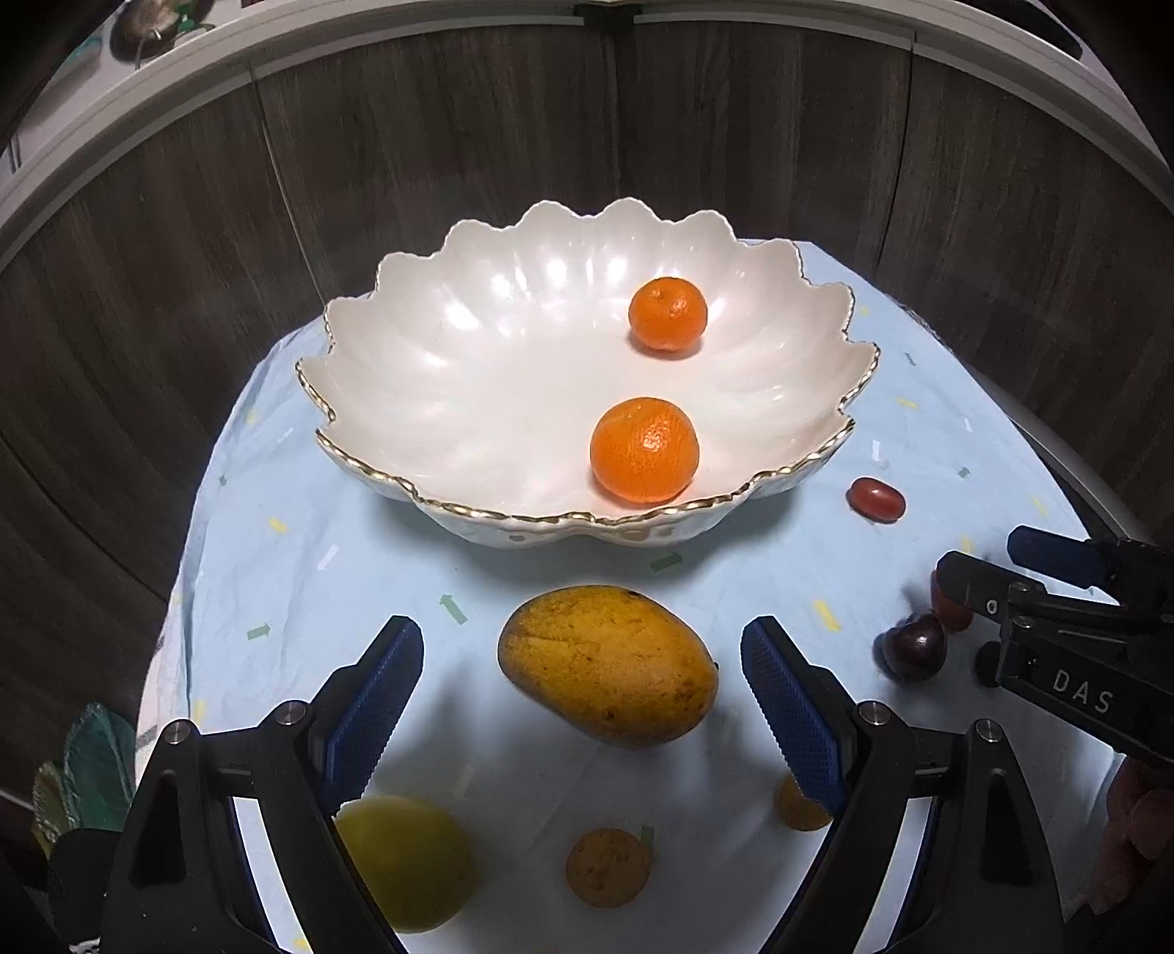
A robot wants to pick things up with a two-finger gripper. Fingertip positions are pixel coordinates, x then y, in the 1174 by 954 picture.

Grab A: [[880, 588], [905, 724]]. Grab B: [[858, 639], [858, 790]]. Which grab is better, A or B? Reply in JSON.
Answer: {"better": "A", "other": "misses"}

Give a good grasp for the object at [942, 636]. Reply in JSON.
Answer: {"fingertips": [[881, 604], [927, 707]]}

